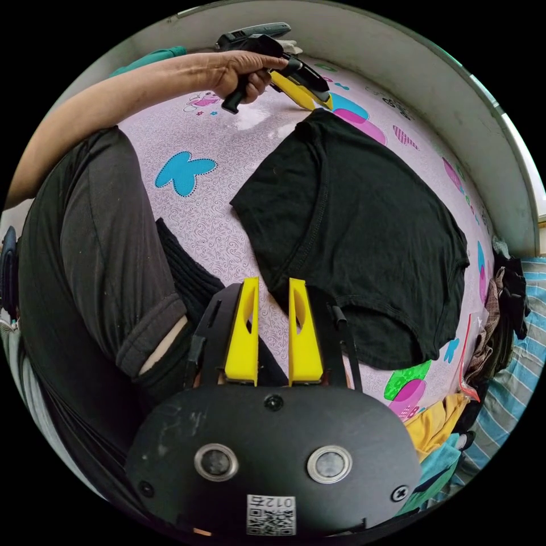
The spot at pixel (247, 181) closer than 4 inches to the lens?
No
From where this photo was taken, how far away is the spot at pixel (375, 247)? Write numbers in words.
Eight inches
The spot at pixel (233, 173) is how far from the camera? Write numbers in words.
Eight inches
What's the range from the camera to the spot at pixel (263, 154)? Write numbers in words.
Eight inches
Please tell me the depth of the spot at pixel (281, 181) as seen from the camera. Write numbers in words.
Eight inches
